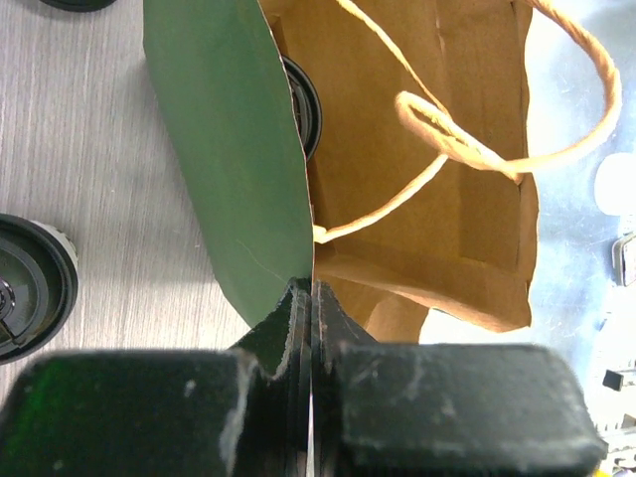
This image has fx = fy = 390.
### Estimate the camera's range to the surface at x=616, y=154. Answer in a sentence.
The camera is 0.596 m from the surface at x=616, y=154.

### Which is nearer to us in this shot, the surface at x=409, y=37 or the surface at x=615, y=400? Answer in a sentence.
It looks like the surface at x=409, y=37 is nearer.

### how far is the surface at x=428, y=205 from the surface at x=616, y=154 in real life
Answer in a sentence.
It's about 0.547 m.

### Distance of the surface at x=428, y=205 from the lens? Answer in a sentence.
I'd say 0.235 m.

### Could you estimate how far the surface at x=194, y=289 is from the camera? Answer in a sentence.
It's roughly 0.368 m from the lens.

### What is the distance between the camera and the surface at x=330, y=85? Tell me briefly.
0.284 m, roughly.

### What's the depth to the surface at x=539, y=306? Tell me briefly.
Around 0.569 m.

